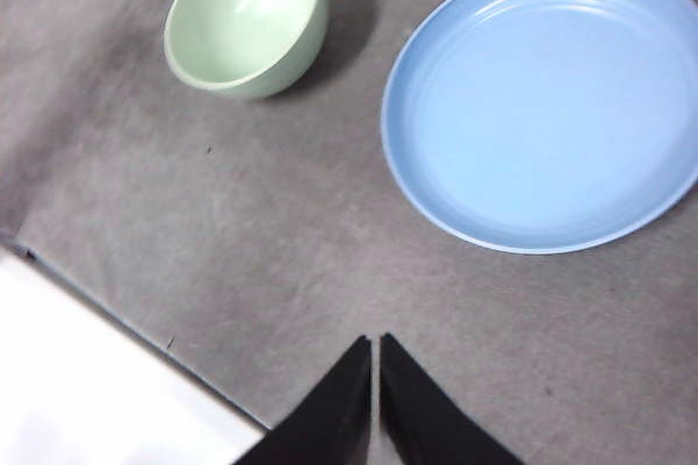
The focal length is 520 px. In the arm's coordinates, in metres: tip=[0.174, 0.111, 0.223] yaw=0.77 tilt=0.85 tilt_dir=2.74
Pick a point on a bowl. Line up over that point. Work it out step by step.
Bowl: pixel (249, 19)
Going straight down, the gripper lands at: (513, 407)
Gap right in the image ≈ -0.190 m
Gap up in the image ≈ 0.315 m
Image right, in the arm's axes = (cos(yaw), sin(yaw)) = (cos(0.77), sin(0.77)) = (0.718, 0.696)
Image up, in the arm's axes = (-sin(yaw), cos(yaw)) = (-0.696, 0.718)
Move = gap right × image right + gap up × image up = -0.190 × (0.718, 0.696) + 0.315 × (-0.696, 0.718) = (-0.356, 0.094) m
Goal = tip + move = (0.174, 0.111) + (-0.356, 0.094) = (-0.182, 0.205) m
Length of the move = √((-0.356)² + 0.094²) = 0.368 m
Lined up to begin with (within 0.02 m)? 0.368 ≥ 0.02, so no
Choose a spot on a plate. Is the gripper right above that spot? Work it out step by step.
Plate: pixel (558, 101)
Going straight down, the gripper lands at: (513, 407)
Gap right in the image ≈ 0.046 m
Gap up in the image ≈ 0.187 m
Image right, in the arm's axes = (cos(yaw), sin(yaw)) = (cos(0.77), sin(0.77)) = (0.718, 0.696)
Image up, in the arm's axes = (-sin(yaw), cos(yaw)) = (-0.696, 0.718)
Move = gap right × image right + gap up × image up = 0.046 × (0.718, 0.696) + 0.187 × (-0.696, 0.718) = (-0.097, 0.166) m
Goal = tip + move = (0.174, 0.111) + (-0.097, 0.166) = (0.077, 0.277) m
Length of the move = √((-0.097)² + 0.166²) = 0.192 m
Lined up (within 0.02 m)? 0.192 ≥ 0.02, so no
